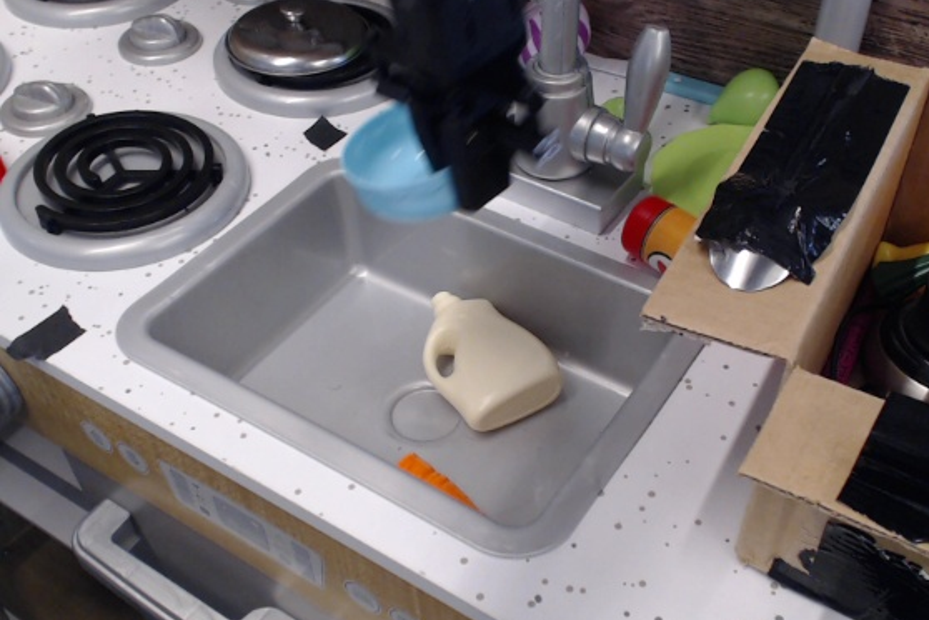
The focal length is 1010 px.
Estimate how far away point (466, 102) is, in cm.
40.4
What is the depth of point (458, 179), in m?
0.428
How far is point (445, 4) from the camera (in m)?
0.374
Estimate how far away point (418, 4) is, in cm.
37.4
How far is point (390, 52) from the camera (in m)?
0.418
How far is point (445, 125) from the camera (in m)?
0.408
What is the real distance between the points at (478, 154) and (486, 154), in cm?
0.5
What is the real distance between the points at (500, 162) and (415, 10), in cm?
8.3
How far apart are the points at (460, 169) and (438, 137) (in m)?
0.021
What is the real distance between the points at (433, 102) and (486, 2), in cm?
5.0
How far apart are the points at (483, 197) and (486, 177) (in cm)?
0.9
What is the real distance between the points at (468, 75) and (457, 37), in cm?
1.7
